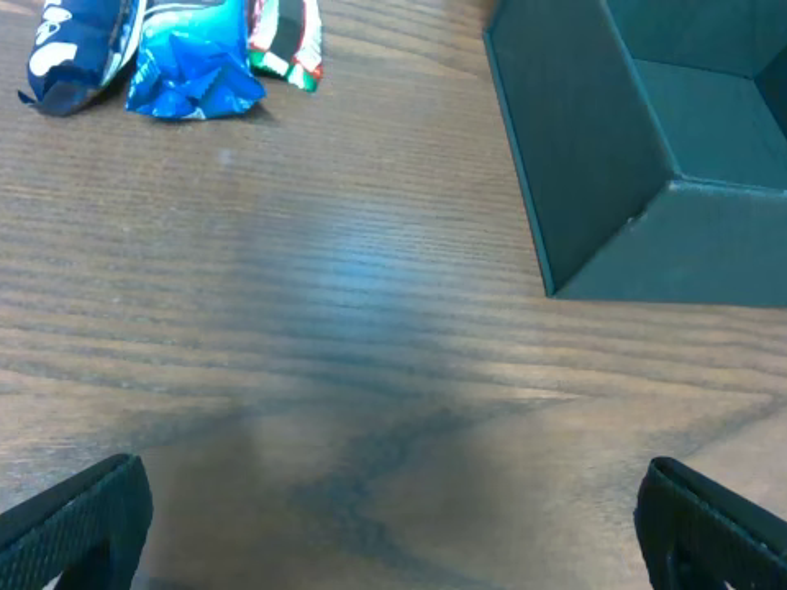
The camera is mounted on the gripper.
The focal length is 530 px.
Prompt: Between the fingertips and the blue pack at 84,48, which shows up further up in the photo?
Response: the blue pack at 84,48

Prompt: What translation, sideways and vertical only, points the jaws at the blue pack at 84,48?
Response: left: 11.7 cm and up: 6.9 cm

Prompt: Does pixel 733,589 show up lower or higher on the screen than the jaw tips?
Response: lower

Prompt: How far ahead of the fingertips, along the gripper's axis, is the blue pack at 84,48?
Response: 15.4 cm

